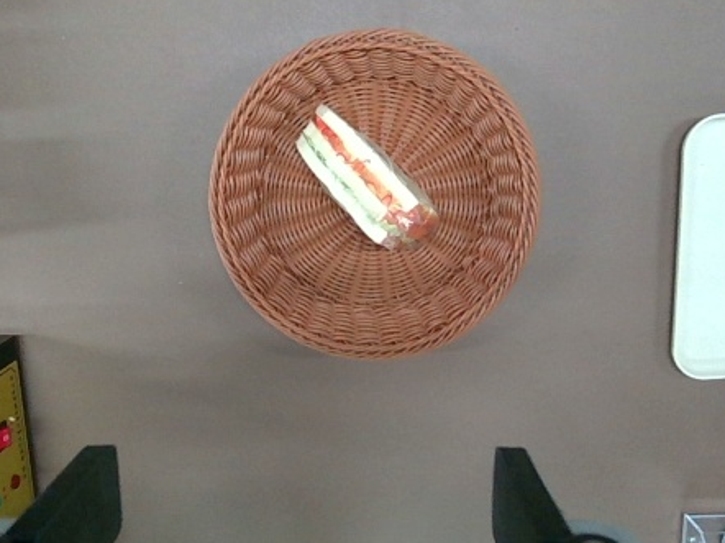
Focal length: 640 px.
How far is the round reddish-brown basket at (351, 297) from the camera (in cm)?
56.4
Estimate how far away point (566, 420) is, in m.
0.663
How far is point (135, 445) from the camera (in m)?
0.668
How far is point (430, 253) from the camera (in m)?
0.616
